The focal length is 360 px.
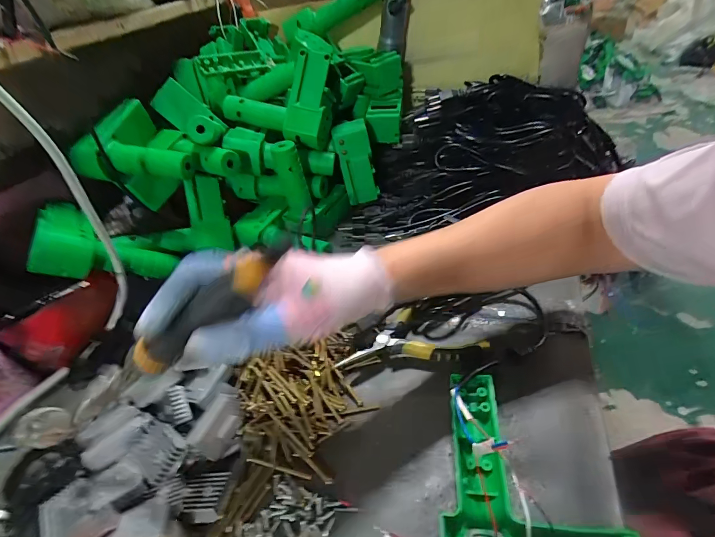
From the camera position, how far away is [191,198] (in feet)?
1.658

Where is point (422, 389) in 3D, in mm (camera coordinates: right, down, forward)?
(61, 113, 342)

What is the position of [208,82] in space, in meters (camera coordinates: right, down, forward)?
(-0.235, -0.292, 0.572)

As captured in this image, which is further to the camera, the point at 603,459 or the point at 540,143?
the point at 540,143

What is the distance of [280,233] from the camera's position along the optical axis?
506 mm

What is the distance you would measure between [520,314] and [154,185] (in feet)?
1.531

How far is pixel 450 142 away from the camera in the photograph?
0.525 metres

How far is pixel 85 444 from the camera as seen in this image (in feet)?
1.085

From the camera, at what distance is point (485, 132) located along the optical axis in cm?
52.5

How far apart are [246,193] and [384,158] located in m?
0.224

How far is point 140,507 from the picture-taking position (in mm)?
267

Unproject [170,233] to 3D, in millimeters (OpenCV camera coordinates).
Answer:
(-260, -49, 502)

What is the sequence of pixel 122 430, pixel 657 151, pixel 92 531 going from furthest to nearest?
pixel 657 151 > pixel 122 430 > pixel 92 531

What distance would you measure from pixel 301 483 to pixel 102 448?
0.545ft

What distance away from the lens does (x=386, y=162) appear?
1.928 feet

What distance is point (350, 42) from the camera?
643 millimetres

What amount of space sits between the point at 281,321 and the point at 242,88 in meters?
0.489

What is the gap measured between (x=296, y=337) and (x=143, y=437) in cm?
19.4

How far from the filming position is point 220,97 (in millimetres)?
575

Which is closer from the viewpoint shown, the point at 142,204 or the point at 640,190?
the point at 640,190

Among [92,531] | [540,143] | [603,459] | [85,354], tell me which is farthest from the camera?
[540,143]

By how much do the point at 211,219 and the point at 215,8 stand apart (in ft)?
1.128

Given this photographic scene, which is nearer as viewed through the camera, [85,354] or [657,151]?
[85,354]
